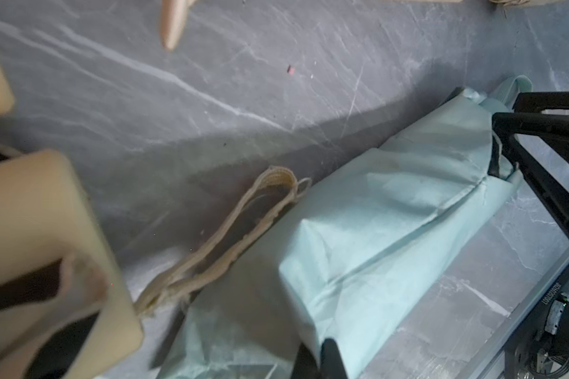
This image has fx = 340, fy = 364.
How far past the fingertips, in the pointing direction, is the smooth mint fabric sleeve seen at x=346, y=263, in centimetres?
Approx. 2.7 centimetres
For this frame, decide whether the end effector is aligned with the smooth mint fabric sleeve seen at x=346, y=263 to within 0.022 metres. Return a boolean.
True
